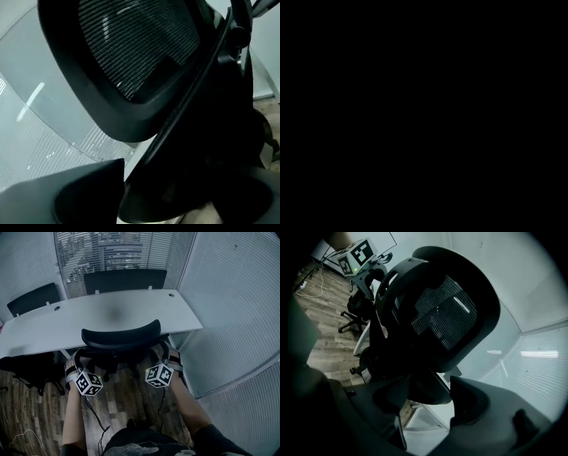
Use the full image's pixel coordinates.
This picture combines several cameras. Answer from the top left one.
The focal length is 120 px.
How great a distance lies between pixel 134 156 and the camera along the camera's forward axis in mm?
875

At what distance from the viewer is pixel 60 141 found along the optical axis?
2.677 ft

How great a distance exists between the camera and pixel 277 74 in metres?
0.54

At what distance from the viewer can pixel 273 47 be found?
43.1 centimetres

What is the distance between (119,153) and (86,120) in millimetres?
337

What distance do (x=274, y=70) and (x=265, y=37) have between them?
30.2 centimetres

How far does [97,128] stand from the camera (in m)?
0.88

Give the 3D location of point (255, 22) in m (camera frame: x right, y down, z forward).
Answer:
(0.704, -0.574, 0.410)

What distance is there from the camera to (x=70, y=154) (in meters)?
0.83

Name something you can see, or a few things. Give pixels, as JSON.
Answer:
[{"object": "mesh backrest", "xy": [135, 17]}]

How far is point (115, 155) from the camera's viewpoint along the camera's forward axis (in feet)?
2.94

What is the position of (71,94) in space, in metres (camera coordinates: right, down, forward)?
(-0.503, -0.118, 0.844)

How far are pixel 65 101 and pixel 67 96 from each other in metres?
0.04

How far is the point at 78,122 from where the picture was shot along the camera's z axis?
2.788ft

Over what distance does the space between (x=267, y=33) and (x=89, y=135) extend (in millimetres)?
1433
